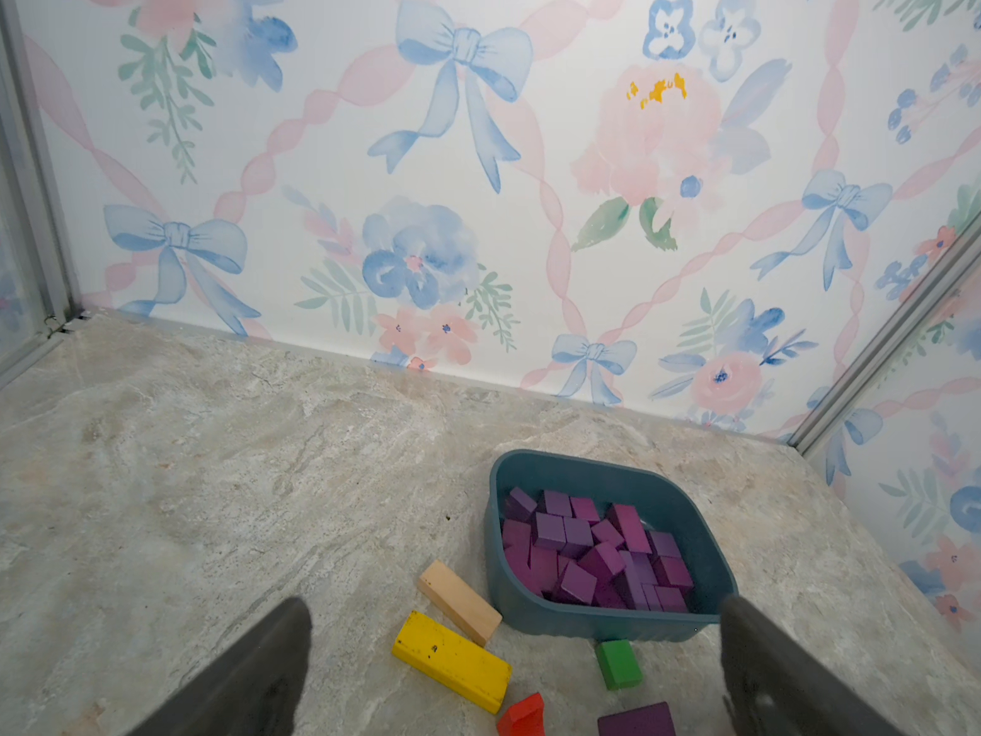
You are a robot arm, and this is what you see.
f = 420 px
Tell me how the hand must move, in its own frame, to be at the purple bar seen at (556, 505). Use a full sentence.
The TCP reaches the purple bar seen at (556, 505) after a tool-frame translation of 4.2 centimetres right, 23.6 centimetres down and 28.0 centimetres forward.
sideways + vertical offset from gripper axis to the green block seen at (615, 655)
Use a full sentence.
Aligning the claw with the green block seen at (615, 655) in the gripper's own frame takes 8.5 centimetres right and 28.0 centimetres down.
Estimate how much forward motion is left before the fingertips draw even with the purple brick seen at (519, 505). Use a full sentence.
In the gripper's forward direction, the gap from the tips to the purple brick seen at (519, 505) measures 26.9 centimetres.
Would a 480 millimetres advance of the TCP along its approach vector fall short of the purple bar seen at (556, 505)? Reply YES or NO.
NO
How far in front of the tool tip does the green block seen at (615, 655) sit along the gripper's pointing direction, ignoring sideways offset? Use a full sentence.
Counting only the direction the gripper points, the green block seen at (615, 655) is ahead of the jaw tips by 15.9 centimetres.
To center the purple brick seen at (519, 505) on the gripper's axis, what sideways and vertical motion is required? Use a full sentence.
Aligning the claw with the purple brick seen at (519, 505) in the end effector's frame takes 0.2 centimetres right and 22.6 centimetres down.
